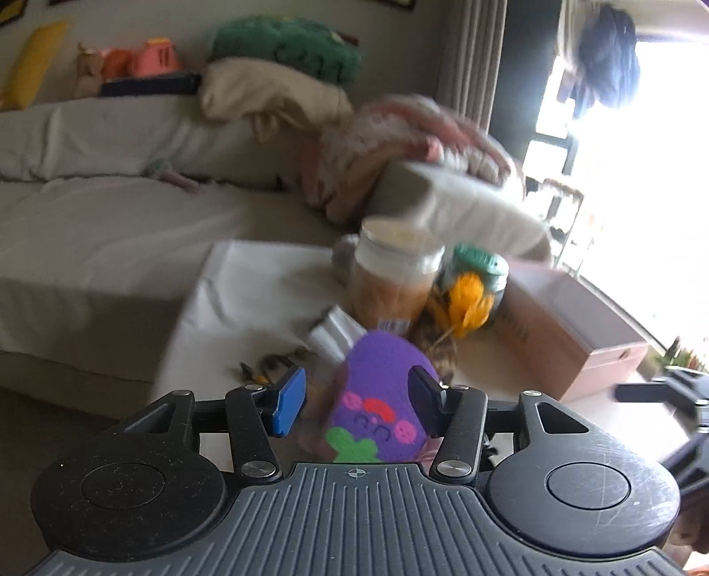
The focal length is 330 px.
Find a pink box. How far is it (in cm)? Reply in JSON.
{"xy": [579, 348], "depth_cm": 25.7}
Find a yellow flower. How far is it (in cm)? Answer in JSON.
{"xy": [469, 305], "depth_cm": 28.4}
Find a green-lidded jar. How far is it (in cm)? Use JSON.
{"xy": [491, 266], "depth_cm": 32.9}
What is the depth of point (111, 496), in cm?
4.1
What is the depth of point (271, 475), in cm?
5.7
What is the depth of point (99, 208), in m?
0.570
